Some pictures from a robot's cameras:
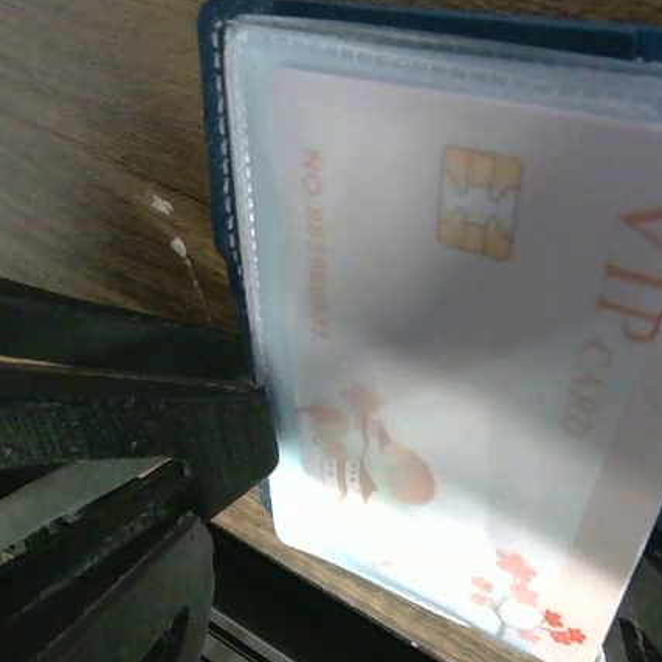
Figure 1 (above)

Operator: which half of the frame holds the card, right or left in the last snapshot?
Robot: Right.
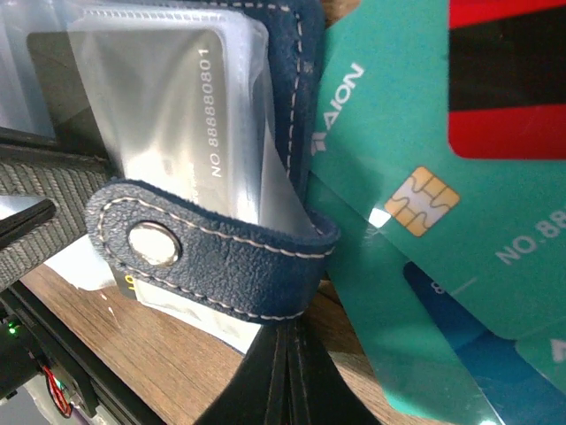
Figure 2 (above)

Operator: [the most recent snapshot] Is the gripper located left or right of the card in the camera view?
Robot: Left.
